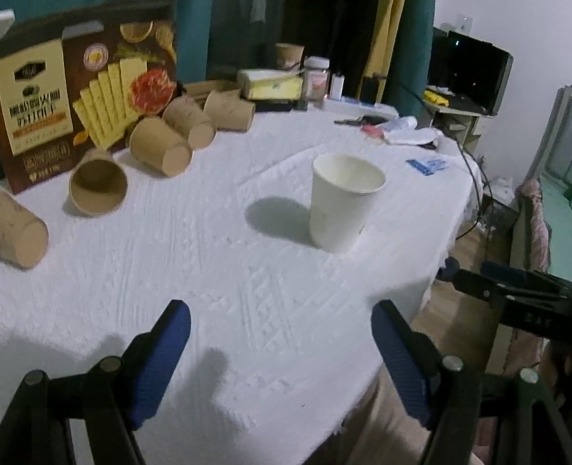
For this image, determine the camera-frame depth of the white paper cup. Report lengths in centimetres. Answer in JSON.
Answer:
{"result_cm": 25.6}
